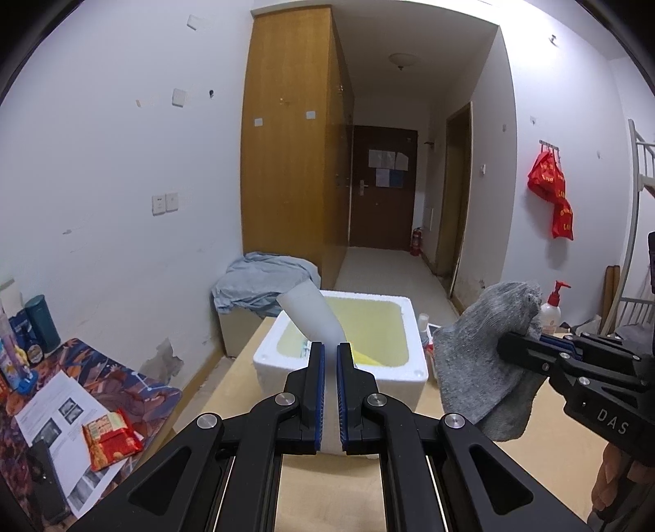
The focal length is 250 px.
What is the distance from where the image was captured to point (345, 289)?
2.598 metres

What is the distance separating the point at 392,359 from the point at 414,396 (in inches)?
4.22

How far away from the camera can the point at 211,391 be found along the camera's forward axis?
4.073 ft

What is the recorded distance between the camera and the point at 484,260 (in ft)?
5.684

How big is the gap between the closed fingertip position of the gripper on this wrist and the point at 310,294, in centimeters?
3.1

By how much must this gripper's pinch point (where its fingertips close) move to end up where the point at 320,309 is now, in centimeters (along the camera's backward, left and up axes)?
(0.0, 0.4, 2.2)

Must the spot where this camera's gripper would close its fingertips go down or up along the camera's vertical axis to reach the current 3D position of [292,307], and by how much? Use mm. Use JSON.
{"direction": "up", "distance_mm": 23}

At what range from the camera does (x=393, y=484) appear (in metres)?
0.046

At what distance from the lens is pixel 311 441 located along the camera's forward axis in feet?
0.219

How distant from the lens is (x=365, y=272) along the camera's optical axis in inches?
121.33

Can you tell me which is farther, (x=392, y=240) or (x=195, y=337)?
(x=392, y=240)

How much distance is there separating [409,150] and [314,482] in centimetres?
421.9

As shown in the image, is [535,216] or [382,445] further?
[535,216]

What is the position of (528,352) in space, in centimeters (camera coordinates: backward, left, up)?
(-11.1, -11.8, -4.0)

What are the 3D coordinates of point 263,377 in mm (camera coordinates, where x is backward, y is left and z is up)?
(-242, 68, -96)

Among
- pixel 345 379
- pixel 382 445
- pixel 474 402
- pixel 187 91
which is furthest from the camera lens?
pixel 187 91

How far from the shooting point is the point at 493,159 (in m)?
1.473

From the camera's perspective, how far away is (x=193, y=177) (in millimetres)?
1076

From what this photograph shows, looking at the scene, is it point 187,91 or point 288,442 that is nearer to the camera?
point 288,442

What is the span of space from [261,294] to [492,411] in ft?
4.244

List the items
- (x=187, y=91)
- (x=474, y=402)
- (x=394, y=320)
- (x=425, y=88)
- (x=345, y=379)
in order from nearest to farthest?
(x=345, y=379) < (x=474, y=402) < (x=394, y=320) < (x=187, y=91) < (x=425, y=88)

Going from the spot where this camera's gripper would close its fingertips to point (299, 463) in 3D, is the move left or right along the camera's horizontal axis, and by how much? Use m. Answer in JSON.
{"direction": "left", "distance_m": 0.039}

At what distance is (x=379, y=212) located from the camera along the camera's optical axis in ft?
12.902

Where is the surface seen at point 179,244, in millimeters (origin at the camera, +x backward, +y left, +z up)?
(-1068, 729, 200)

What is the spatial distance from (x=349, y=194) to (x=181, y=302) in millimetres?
3047

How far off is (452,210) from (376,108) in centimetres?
214.2

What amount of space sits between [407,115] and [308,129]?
2.870m
